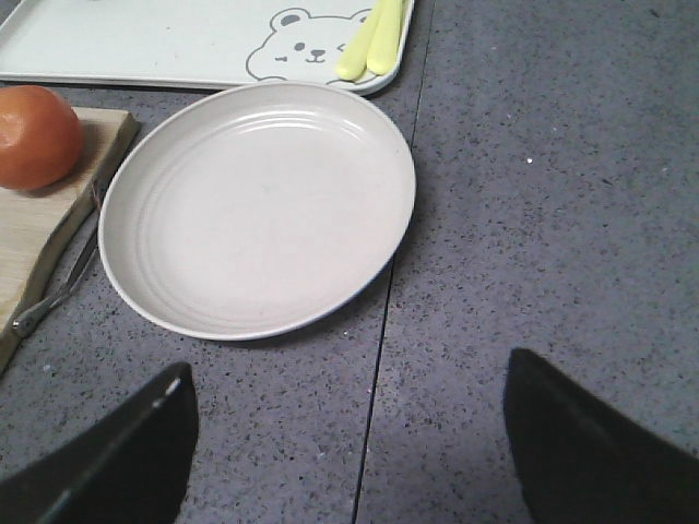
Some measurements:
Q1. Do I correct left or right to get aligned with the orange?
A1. left

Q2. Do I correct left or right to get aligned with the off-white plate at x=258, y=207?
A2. left

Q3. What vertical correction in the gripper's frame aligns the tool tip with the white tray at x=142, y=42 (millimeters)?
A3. 76 up

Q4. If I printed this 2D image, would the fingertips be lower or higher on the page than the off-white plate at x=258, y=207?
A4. lower

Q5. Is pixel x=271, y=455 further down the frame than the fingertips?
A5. yes

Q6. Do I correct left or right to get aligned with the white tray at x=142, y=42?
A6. left

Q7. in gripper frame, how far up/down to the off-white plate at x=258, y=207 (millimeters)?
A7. 26 down

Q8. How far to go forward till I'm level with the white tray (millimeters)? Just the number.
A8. 406

